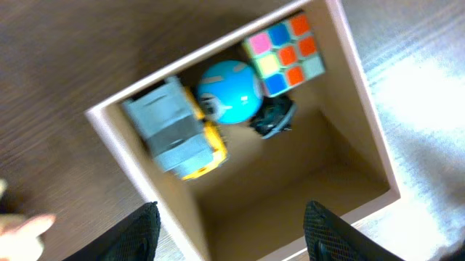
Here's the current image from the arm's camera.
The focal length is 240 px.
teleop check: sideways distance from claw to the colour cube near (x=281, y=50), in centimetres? 4.2 cm right to line up with the colour cube near (x=281, y=50).
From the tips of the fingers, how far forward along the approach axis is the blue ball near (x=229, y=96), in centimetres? 12.3 cm.
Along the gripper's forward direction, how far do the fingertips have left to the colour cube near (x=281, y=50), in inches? 5.7 in or so.
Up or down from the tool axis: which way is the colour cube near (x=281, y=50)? In gripper coordinates, pointing straight at the colour cube near (x=281, y=50) requires the gripper to move up.
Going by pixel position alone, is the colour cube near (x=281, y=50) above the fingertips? Yes.
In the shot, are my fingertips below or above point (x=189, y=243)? The fingertips appear above point (x=189, y=243) in the shot.
